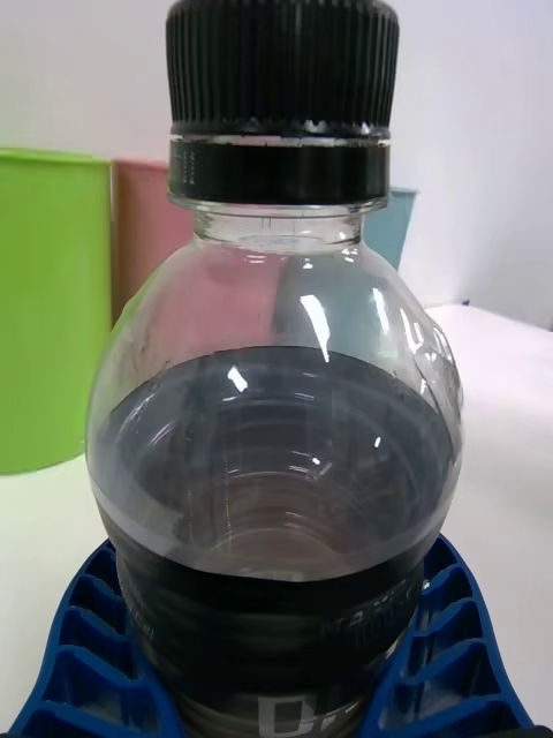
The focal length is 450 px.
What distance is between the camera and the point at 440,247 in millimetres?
844

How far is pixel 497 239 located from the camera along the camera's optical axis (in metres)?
0.944

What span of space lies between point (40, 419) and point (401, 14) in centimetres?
64.6

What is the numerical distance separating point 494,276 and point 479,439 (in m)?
0.670

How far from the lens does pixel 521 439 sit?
47.9cm

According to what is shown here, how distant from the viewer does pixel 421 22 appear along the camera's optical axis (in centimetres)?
60.0

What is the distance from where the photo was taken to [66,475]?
1.145ft

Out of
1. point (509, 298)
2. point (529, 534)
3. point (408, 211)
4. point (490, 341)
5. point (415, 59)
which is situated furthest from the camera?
point (509, 298)

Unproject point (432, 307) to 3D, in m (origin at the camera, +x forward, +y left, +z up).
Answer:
(0.926, -0.323, 0.131)

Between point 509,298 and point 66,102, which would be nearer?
point 66,102

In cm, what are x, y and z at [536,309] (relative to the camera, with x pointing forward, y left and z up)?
(119.7, -69.6, 16.5)

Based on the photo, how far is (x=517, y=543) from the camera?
0.334 meters

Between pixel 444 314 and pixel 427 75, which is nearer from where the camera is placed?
pixel 427 75

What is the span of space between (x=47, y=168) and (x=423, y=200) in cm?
64.1

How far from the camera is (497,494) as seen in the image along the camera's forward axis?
0.388m

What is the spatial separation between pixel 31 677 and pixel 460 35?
85.8 cm

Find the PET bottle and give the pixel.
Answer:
[278, 437]

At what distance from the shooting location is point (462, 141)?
2.457 ft
